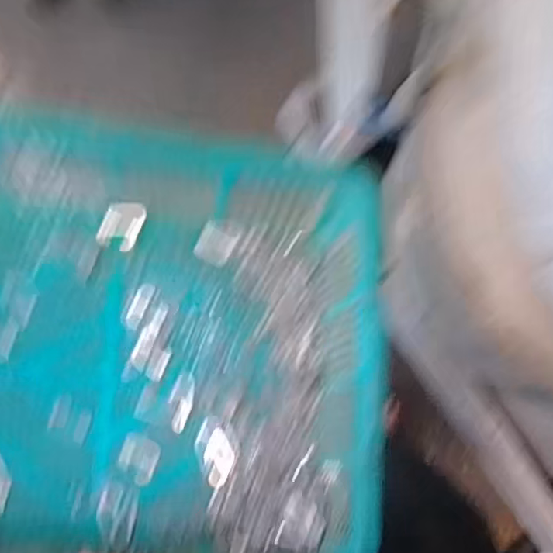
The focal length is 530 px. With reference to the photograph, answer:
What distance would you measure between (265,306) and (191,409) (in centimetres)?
13.4

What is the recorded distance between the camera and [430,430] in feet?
3.926

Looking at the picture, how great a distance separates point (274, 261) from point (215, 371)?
0.446 feet

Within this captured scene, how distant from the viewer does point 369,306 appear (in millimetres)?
481

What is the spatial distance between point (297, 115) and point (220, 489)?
864mm

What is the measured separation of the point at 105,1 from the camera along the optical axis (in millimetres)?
1554

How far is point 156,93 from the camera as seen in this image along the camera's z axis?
170.8 centimetres

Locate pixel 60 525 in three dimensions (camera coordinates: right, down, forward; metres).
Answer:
(-0.204, 0.238, 0.466)

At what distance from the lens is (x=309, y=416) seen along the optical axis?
1.754 feet

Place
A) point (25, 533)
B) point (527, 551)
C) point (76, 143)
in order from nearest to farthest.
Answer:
point (25, 533) < point (76, 143) < point (527, 551)

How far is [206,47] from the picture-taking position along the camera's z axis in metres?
1.684

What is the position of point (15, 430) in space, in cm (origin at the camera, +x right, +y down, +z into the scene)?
(-24.4, 15.0, 48.5)

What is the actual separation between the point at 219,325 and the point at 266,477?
163 millimetres

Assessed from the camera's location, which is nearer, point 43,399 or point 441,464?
point 43,399

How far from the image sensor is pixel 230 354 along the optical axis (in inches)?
21.47

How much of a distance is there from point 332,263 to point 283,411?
0.165 m

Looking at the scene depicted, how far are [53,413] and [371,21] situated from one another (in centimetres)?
59.9

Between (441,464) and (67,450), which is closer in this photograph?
(67,450)

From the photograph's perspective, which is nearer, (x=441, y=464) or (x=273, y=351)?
(x=273, y=351)

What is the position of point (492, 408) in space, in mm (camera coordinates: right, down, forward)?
(386, 243, 909)

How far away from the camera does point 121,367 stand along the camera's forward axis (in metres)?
0.524

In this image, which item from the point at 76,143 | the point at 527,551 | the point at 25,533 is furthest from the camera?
the point at 527,551

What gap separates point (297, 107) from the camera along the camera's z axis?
1.182 meters
